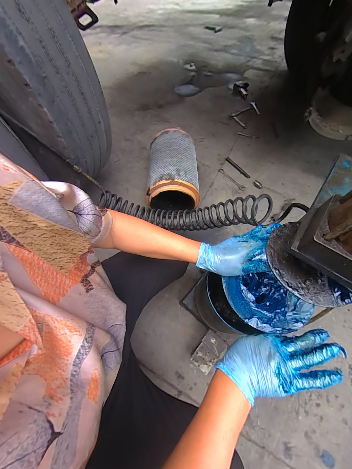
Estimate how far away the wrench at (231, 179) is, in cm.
113.4
